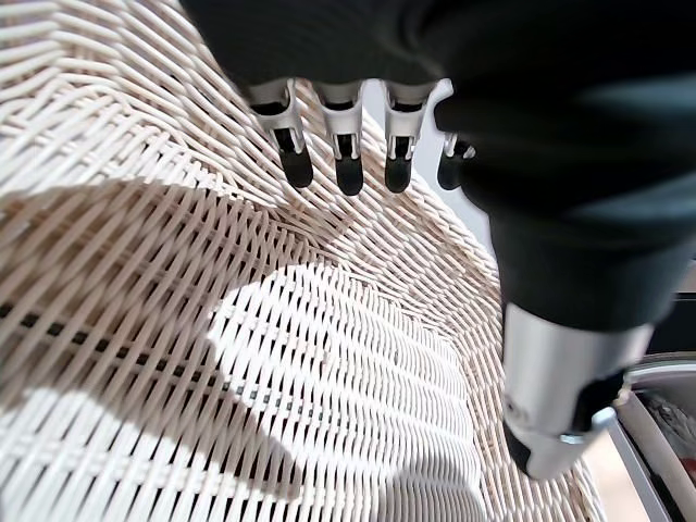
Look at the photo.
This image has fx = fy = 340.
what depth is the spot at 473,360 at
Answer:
26.3cm
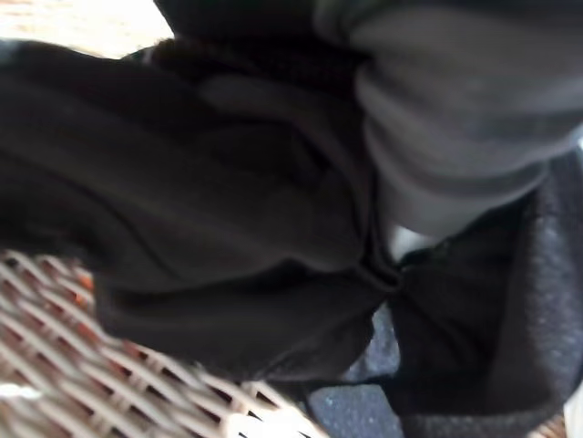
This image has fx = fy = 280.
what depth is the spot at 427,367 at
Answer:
7.8cm
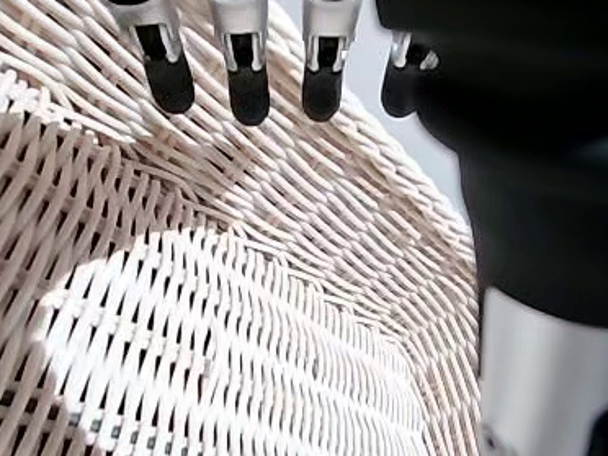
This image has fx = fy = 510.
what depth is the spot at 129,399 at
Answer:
12.8cm
